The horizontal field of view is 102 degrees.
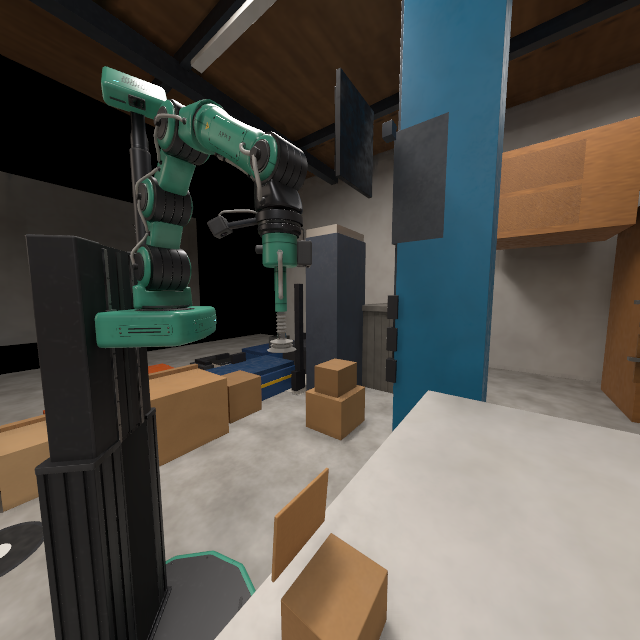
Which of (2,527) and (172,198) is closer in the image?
(172,198)

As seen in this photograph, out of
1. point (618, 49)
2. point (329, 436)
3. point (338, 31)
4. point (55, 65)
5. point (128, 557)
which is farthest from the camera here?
point (55, 65)

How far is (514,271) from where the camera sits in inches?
163.17

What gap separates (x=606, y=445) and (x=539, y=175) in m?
3.220

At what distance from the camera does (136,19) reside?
8.927ft

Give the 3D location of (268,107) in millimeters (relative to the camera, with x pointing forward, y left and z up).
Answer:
(4002, 806, 3325)

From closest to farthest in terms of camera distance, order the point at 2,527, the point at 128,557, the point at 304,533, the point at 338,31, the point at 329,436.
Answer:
the point at 304,533 → the point at 128,557 → the point at 2,527 → the point at 329,436 → the point at 338,31

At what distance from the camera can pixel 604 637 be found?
39.3 cm

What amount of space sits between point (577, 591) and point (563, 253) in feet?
15.790

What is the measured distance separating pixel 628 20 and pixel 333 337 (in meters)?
4.641

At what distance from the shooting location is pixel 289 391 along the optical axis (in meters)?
3.343

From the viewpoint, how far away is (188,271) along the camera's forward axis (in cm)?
65.0

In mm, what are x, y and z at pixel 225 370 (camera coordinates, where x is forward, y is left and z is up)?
(3071, 1135, -606)

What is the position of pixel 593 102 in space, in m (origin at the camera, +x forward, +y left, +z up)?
(3.492, -3.734, 2.970)

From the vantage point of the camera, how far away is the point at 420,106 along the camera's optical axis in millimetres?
1539

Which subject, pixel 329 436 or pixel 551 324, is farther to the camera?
pixel 551 324

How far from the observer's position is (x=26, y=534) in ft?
4.454

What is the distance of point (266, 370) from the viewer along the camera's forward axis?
3122 mm

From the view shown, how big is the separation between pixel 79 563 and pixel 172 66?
4477 millimetres

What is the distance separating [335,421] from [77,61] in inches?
208.83

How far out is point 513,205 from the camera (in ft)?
9.959

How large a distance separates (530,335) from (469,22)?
4169 mm

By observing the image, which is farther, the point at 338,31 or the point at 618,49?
the point at 618,49
